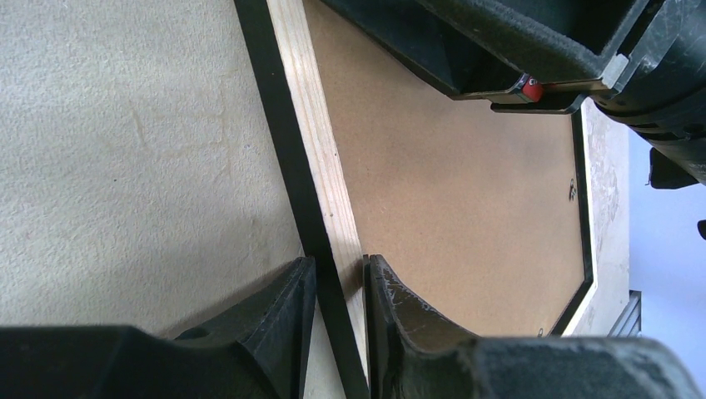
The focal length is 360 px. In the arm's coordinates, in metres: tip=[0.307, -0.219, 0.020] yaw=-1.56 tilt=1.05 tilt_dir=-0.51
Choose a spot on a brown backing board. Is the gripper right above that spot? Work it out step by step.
Brown backing board: pixel (459, 172)
Where the gripper would land: (339, 263)
Offset right in the picture: about 0.107 m
Offset up in the picture: about 0.047 m
Picture right, in the arm's axes = (cos(yaw), sin(yaw)) = (cos(-1.56), sin(-1.56)) = (0.011, -1.000)
Picture up, in the arm's axes = (-sin(yaw), cos(yaw)) = (1.000, 0.011)
Move = offset right * picture right + offset up * picture up = 0.107 * (0.011, -1.000) + 0.047 * (1.000, 0.011) = (0.048, -0.106) m
Target = tip + move = (0.307, -0.219) + (0.048, -0.106) = (0.355, -0.325) m
Distance to move = sqrt(0.048^2 + (-0.106)^2) = 0.116 m
Lined up (within 0.02 m)? 0.116 >= 0.02, so no
